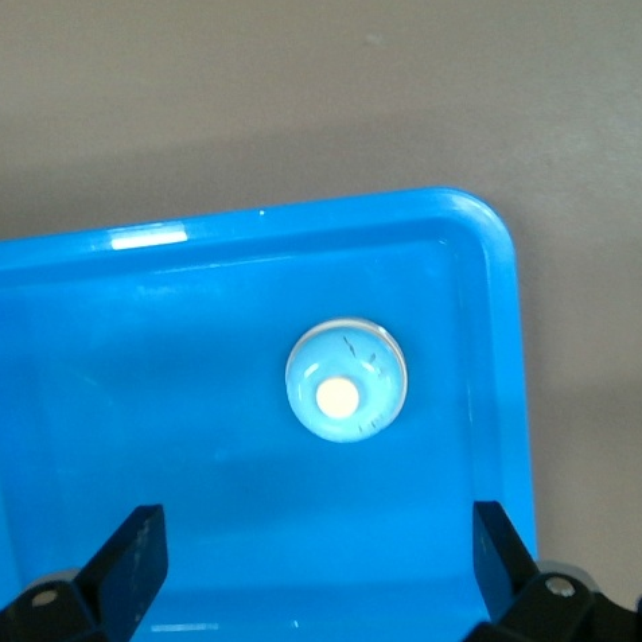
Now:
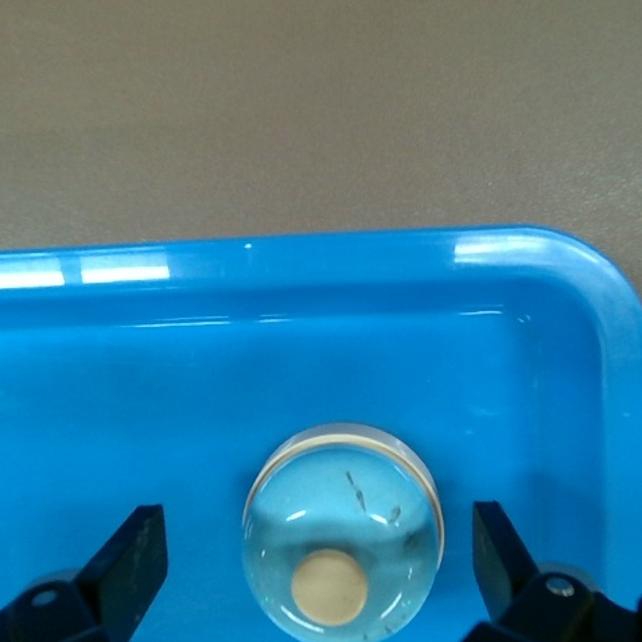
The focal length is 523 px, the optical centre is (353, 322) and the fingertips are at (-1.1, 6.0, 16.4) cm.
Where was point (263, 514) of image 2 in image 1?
[298, 363]
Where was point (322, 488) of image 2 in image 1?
[331, 346]
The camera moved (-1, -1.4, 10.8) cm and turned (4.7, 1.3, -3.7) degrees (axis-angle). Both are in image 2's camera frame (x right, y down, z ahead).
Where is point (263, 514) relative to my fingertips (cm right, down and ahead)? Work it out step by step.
In image 1: (298, 363)
Lens distortion: small
Corrected for the turn = (298, 363) rotated by (-4.7, -1.3, 3.7) degrees = (281, 403)
Shift in y = 403 - 514 = -111 px
Pixels from centre = 403 - 322 = 81 px
Depth = (focal length × move down - pixels from centre × move ahead) / shift = (523 × (-1.4) - 81 × 10.8) / (-111) = (-732.2 - 874.8) / (-111) = -1607 / (-111) = 14.5 cm
Right of the camera = (x - centre x) × depth / focal length = (263 - 353) × 14.5 / 523 = -2.5 cm
Down from the camera = (y - centre y) × depth / focal length = (514 - 322) × 14.5 / 523 = 5.3 cm
From the fingertips = (right, down, depth) - fingertips = (-2.5, 5.3, 14.5) - (-1.1, 6.0, 16.4) = (-1.4, -0.7, -1.9) cm
Between the fingers? yes
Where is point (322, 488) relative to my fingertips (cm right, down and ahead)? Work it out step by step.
In image 1: (331, 346)
Lens distortion: small
Corrected for the turn = (331, 346) rotated by (-4.7, -1.3, 3.7) degrees = (316, 387)
Shift in y = 387 - 488 = -101 px
Pixels from centre = 387 - 322 = 65 px
Depth = (focal length × move down - pixels from centre × move ahead) / shift = (523 × (-1.4) - 65 × 10.8) / (-101) = (-732.2 - 702) / (-101) = -1434.2 / (-101) = 14.2 cm
Right of the camera = (x - centre x) × depth / focal length = (322 - 353) × 14.2 / 523 = -0.8 cm
Down from the camera = (y - centre y) × depth / focal length = (488 - 322) × 14.2 / 523 = 4.5 cm
From the fingertips = (right, down, depth) - fingertips = (-0.8, 4.5, 14.2) - (-1.1, 6.0, 16.4) = (0.3, -1.5, -2.2) cm
Between the fingers? maybe
